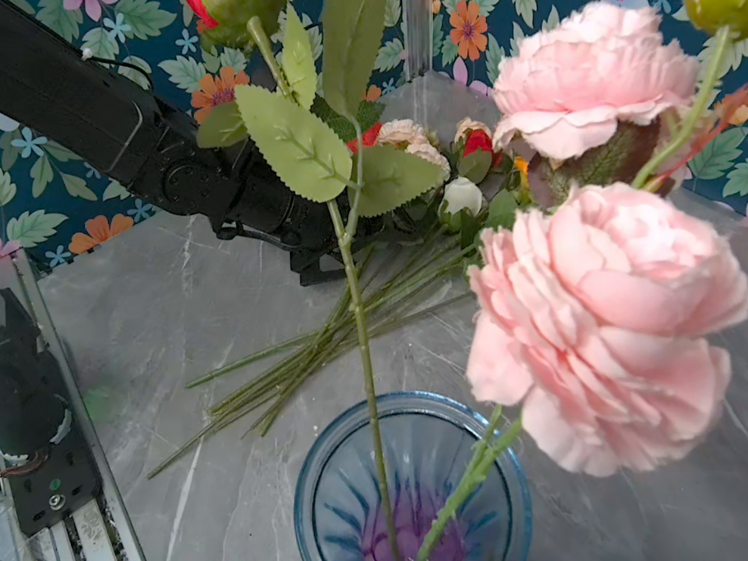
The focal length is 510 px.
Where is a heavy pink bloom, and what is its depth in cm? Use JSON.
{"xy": [604, 285], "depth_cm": 12.3}
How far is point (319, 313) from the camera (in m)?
0.58
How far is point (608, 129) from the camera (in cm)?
16.7
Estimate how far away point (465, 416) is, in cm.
23.8
